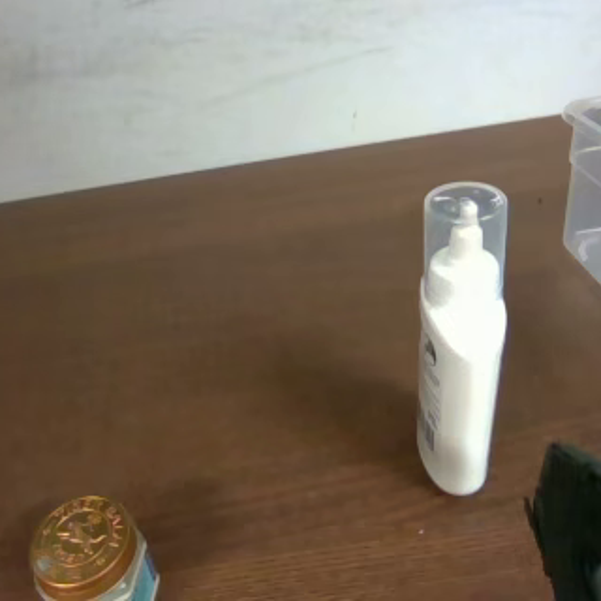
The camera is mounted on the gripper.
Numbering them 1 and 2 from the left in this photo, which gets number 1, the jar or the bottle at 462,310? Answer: the jar
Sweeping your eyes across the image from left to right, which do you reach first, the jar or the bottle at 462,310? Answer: the jar
